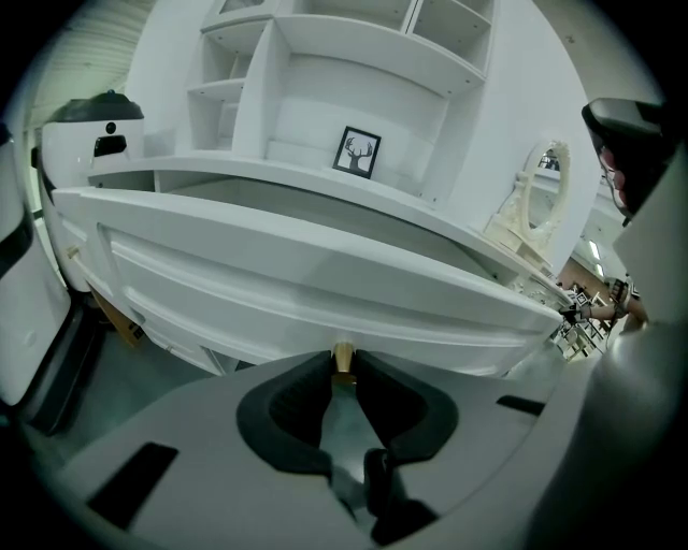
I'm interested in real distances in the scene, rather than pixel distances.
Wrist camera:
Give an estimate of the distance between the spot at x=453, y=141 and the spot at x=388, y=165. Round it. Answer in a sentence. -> The Euclidean distance from the spot at x=453, y=141 to the spot at x=388, y=165 measures 29 centimetres.
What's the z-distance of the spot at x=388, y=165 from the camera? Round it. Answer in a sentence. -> The spot at x=388, y=165 lies at roughly 63 centimetres from the camera.
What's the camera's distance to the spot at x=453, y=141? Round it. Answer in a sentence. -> Looking through the camera, the spot at x=453, y=141 is about 45 centimetres away.
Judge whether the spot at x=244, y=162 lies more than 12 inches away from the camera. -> No
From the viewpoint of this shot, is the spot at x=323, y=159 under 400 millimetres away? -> No
